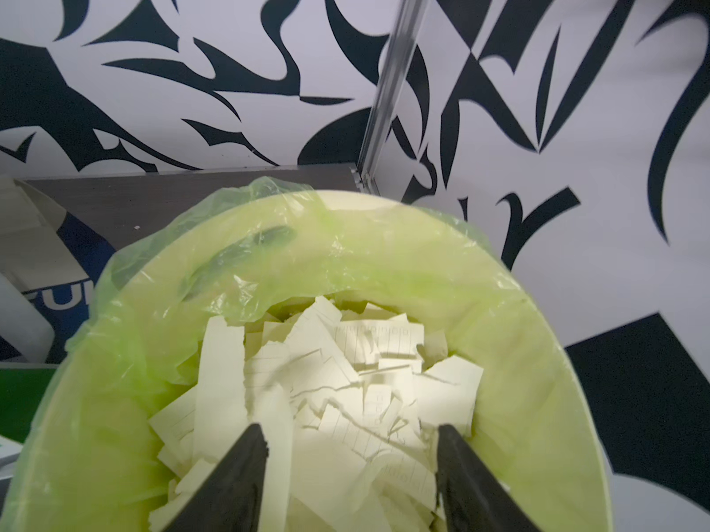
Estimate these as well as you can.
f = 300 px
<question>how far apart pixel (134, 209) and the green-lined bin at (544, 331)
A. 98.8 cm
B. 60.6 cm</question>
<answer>B</answer>
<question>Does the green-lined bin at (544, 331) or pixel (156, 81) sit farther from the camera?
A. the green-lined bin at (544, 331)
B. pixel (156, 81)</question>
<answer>B</answer>
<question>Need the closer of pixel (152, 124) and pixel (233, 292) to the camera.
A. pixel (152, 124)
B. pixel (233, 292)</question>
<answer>B</answer>
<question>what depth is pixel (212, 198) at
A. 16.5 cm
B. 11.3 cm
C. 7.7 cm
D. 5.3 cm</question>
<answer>A</answer>
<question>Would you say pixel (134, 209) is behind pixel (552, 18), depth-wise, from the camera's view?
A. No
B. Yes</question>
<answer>B</answer>
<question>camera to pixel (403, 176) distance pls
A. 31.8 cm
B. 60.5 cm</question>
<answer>B</answer>
